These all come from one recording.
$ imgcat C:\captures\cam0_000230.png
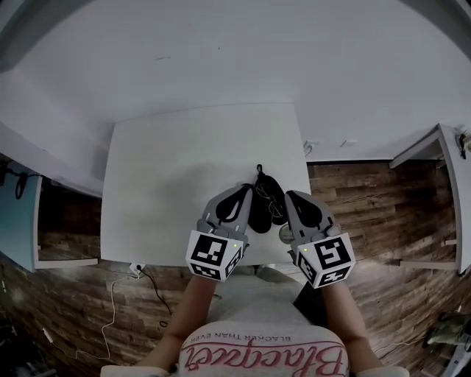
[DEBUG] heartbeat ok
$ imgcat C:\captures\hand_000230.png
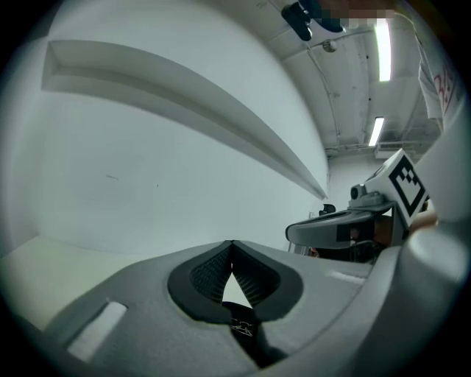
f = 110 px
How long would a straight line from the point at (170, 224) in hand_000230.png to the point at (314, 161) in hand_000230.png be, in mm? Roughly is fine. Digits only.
1893
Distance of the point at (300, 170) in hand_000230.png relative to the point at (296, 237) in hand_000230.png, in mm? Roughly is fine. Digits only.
1353
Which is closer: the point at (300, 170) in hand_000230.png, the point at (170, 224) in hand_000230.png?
point at (170, 224) in hand_000230.png
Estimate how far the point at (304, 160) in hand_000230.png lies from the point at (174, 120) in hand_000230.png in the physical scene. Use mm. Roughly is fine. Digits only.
1195
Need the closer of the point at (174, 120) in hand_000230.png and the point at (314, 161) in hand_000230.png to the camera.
point at (174, 120) in hand_000230.png
